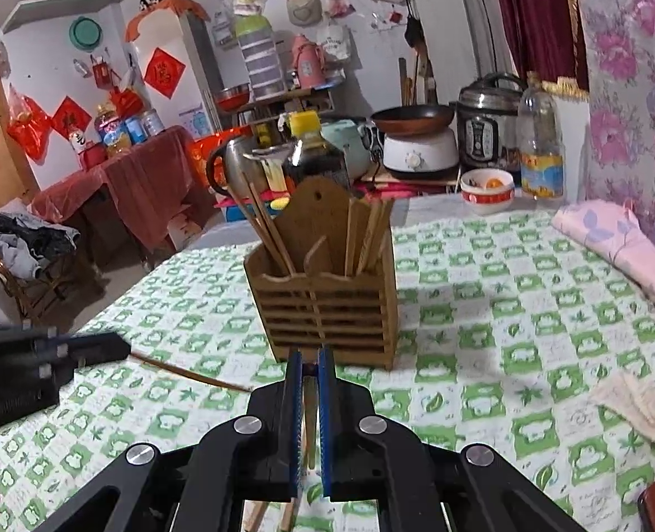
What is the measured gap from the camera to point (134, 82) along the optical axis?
242.0cm

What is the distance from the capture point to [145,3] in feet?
5.894

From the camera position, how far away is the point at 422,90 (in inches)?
81.85

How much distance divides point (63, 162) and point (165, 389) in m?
2.651

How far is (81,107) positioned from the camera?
82.82 inches

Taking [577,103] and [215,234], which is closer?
[577,103]

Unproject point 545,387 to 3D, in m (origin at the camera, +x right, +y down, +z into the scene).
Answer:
(0.216, 0.118, 0.274)

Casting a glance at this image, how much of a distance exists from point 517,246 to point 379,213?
15.24 inches

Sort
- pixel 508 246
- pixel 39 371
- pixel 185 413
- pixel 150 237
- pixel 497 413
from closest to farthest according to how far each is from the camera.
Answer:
1. pixel 39 371
2. pixel 497 413
3. pixel 185 413
4. pixel 508 246
5. pixel 150 237

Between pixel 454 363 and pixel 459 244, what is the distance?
284 mm

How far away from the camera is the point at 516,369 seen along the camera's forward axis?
12.03 inches

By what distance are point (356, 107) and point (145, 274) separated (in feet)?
6.175

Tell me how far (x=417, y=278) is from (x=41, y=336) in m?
0.469

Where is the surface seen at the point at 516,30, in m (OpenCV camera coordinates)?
(0.577, -0.707, 0.738)

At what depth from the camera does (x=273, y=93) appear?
2074 mm

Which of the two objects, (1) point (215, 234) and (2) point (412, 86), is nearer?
(1) point (215, 234)

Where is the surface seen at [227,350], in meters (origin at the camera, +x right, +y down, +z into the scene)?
(-0.133, 0.113, 0.439)

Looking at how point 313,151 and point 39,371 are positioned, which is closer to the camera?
point 39,371

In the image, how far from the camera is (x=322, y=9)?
1941 mm

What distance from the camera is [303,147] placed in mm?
369

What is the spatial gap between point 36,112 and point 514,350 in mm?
3032

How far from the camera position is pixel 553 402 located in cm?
25.6

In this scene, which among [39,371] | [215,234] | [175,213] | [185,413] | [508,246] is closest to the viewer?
[39,371]
